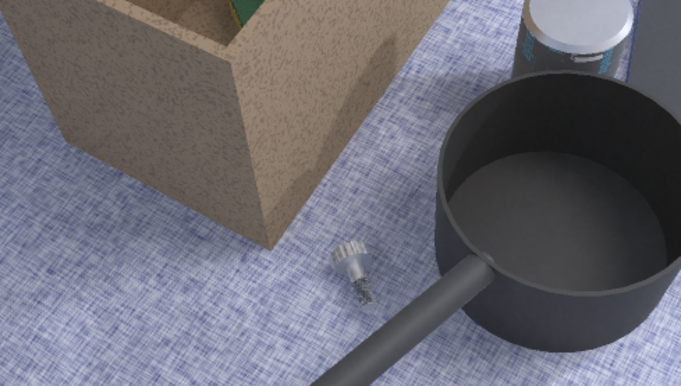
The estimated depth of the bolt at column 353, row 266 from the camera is 0.686 m.
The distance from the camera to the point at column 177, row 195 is 0.733 m.
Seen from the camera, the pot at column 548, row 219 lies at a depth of 0.718 m.
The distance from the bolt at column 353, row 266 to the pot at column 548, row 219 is 0.149 m.
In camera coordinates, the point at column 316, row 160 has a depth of 0.719 m.
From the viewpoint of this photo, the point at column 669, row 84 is 0.772 m away.
